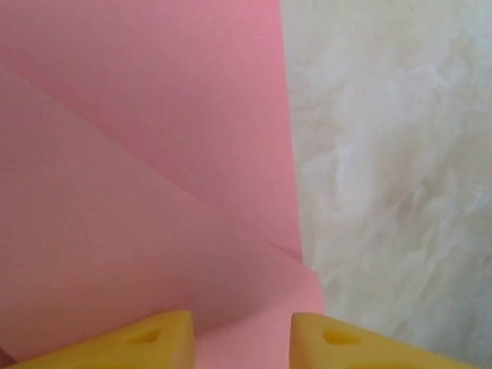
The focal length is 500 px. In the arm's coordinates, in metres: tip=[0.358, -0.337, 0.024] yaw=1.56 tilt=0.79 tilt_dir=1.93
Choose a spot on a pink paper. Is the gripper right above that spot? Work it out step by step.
Pink paper: at (171, 63)
Spot straight below the gripper: (217, 320)
Gap right in the image: about -0.010 m
Gap up in the image: about 0.050 m
Image right, in the arm's axes = (cos(yaw), sin(yaw)) = (cos(1.56), sin(1.56)) = (0.011, 1.000)
Image up, in the arm's axes = (-sin(yaw), cos(yaw)) = (-1.000, 0.011)
Move = gap right * image right + gap up * image up = -0.010 * (0.011, 1.000) + 0.050 * (-1.000, 0.011) = (-0.050, -0.009) m
New position = tip + move = (0.358, -0.337) + (-0.050, -0.009) = (0.308, -0.346) m
Distance to move = sqrt((-0.050)^2 + (-0.009)^2) = 0.051 m
Lined up (within 0.02 m)? 0.051 >= 0.02, so no
